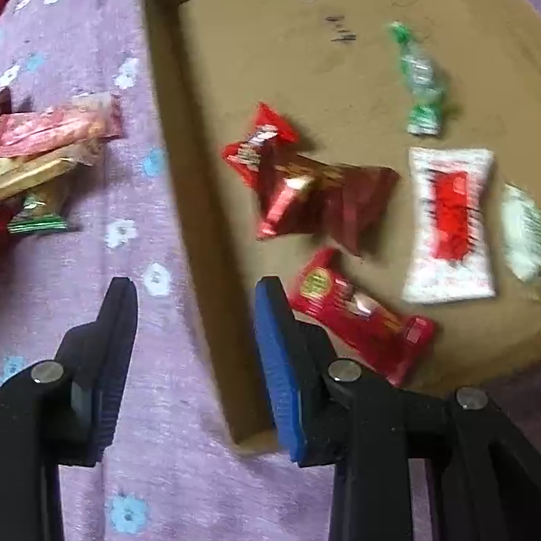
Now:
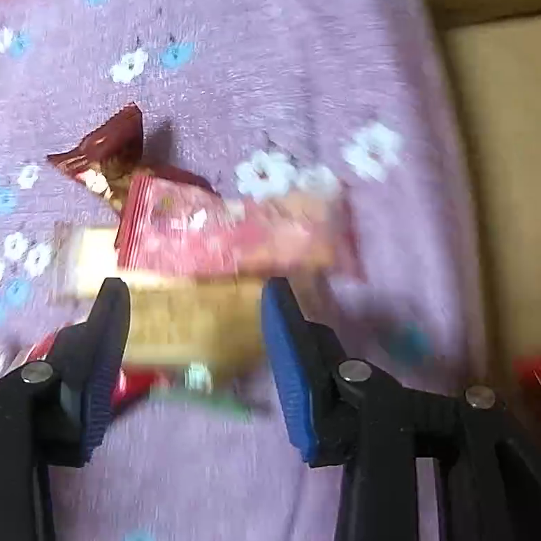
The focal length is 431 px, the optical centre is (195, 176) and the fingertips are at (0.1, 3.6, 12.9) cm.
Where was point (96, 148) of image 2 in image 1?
out of view
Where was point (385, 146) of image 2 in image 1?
[133, 67]
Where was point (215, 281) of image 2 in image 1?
[42, 154]
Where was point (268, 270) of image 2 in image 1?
[69, 141]
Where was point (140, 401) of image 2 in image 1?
[10, 247]
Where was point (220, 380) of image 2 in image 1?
[45, 203]
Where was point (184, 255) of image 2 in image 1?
[26, 143]
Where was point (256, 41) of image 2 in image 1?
[76, 42]
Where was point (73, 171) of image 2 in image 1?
out of view
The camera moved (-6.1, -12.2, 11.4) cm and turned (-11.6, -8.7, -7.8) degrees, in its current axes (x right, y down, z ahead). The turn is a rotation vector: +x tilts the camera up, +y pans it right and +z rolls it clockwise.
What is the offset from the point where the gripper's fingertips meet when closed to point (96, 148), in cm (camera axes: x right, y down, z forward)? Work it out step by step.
Match in image 1: out of view, so can't triangulate
Depth by eye ≈ 19.8 cm
Right of the camera = (x − centre x) × depth ÷ focal length = (96 − 195) × 19.8 ÷ 431 = -4.5 cm
Down from the camera = (y − centre y) × depth ÷ focal length = (148 − 176) × 19.8 ÷ 431 = -1.3 cm
From the fingertips = (right, down, depth) − fingertips = (-4.5, -1.3, 19.8) − (0.1, 3.6, 12.9) = (-4.6, -4.9, 6.9) cm
If I closed now, would that point be between the fingertips? no
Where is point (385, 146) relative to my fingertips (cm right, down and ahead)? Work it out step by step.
Match in image 1: (133, 67)
Lens distortion: large, but it mostly cancels out here
Corrected for the turn = (133, 67) rotated by (11.6, 8.7, 7.8) degrees = (219, -34)
Shift in y = -34 − 146 = -180 px
Pixels from centre = -34 − 176 = -210 px
Depth = (focal length × move down − pixels from centre × move ahead) ÷ shift = (431 × (-12.2) − (-210) × 11.4) ÷ (-180) = (-5258.2 − (-2394)) ÷ (-180) = -2864.2 ÷ (-180) = 15.9 cm
Right of the camera ≈ 7.5 cm
Down from the camera ≈ -1.2 cm
From the fingertips = (right, down, depth) − fingertips = (7.5, -1.2, 15.9) − (0.1, 3.6, 12.9) = (7.4, -4.8, 3.0) cm
If I closed now, would that point be between the fingertips? no
